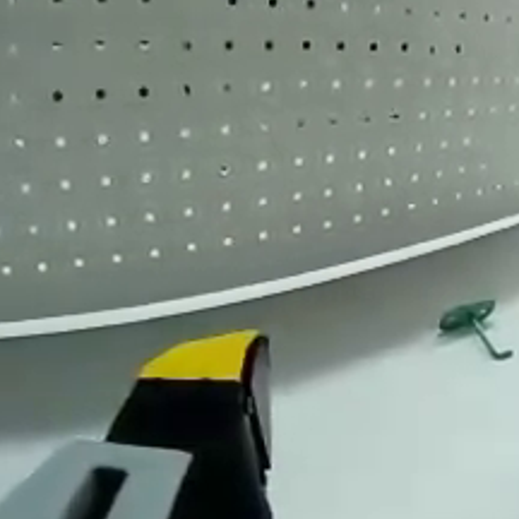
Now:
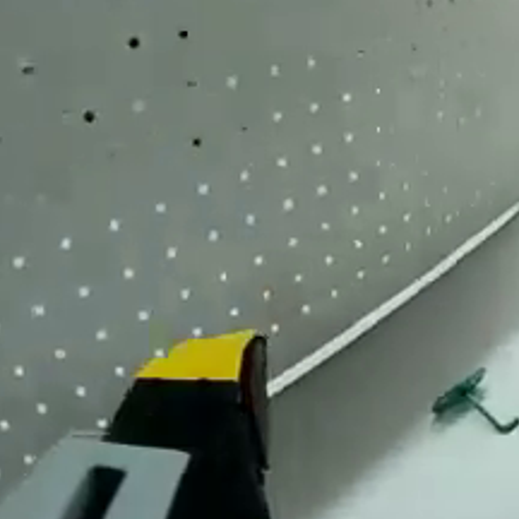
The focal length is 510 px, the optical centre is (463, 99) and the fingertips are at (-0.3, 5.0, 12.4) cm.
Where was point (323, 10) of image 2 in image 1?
out of view
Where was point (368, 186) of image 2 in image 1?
[421, 153]
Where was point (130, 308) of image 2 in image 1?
[179, 203]
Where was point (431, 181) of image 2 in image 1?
[486, 160]
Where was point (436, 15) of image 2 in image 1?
[518, 8]
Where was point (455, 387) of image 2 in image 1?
[464, 310]
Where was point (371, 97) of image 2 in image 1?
[446, 71]
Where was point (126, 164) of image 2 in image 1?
[207, 90]
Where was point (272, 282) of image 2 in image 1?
[305, 219]
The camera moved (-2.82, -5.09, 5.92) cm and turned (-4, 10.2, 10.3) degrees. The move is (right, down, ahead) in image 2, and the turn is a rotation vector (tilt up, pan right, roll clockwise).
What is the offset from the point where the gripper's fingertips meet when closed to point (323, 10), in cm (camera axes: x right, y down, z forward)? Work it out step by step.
Match in image 1: out of view, so can't triangulate
Depth by eye ≈ 27.4 cm
Right of the camera ≈ -7.8 cm
Down from the camera ≈ -4.9 cm
From the fingertips = (right, down, depth) - fingertips = (-7.8, -4.9, 27.4) - (-0.3, 5.0, 12.4) = (-7.5, -9.9, 15.0) cm
Would the fingertips close on that exact spot? no
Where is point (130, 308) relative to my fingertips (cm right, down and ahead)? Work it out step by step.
Match in image 1: (179, 203)
Lens distortion: too large to triangulate
Depth by eye ≈ 19.4 cm
Right of the camera ≈ -16.2 cm
Down from the camera ≈ 10.2 cm
From the fingertips = (right, down, depth) - fingertips = (-16.2, 10.2, 19.4) - (-0.3, 5.0, 12.4) = (-15.9, 5.2, 7.0) cm
Would the fingertips close on that exact spot? no
